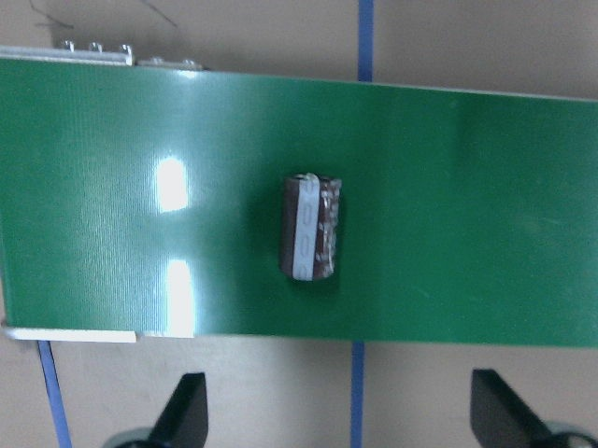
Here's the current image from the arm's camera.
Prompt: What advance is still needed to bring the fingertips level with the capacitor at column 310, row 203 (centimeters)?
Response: That'd be 7.4cm.

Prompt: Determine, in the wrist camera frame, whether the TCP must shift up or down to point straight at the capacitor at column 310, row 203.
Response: Should be up.

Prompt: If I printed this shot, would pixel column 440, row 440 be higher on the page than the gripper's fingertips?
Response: No.

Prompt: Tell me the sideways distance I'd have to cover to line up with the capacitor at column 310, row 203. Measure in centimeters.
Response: I'd say 0.8cm to the left.

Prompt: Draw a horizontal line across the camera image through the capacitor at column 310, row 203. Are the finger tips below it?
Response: Yes.

